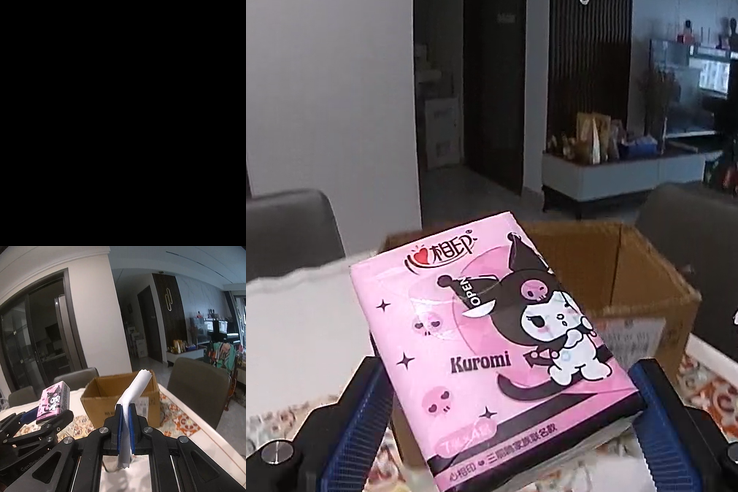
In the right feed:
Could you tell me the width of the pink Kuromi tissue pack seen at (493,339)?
About 4.9 centimeters.
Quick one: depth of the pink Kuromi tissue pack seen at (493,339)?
About 10.3 centimeters.
